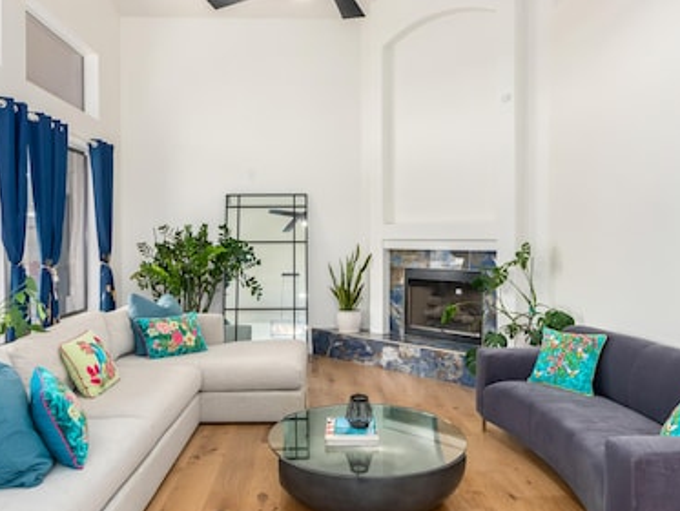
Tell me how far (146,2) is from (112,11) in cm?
41

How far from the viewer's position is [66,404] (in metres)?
2.40

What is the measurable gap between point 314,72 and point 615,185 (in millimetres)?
4049

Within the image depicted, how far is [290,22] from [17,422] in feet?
19.1

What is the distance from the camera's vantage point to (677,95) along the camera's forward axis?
10.9ft

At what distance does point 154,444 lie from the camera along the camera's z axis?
3093 mm

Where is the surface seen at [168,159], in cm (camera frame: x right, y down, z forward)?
(-206, -115, 690)

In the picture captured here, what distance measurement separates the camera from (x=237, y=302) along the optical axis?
685cm

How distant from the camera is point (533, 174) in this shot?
206 inches

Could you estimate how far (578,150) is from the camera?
14.6 feet

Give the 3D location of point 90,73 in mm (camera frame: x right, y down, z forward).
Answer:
(-2632, -1912, 6012)

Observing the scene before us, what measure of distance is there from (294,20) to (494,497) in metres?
5.71

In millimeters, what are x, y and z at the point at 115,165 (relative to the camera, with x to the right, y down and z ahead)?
(-2603, -1049, 6656)

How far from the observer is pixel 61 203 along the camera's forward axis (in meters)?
4.78

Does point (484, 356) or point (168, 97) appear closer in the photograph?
point (484, 356)

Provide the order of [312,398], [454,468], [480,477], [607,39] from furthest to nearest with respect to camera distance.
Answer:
1. [312,398]
2. [607,39]
3. [480,477]
4. [454,468]

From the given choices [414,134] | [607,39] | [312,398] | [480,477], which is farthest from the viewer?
[414,134]

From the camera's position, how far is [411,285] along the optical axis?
21.2 ft

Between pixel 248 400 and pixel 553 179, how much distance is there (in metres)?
3.06

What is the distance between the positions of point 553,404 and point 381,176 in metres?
3.70

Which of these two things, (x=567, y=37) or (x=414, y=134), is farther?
(x=414, y=134)

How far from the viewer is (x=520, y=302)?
5273 millimetres

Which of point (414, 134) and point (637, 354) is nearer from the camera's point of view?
point (637, 354)
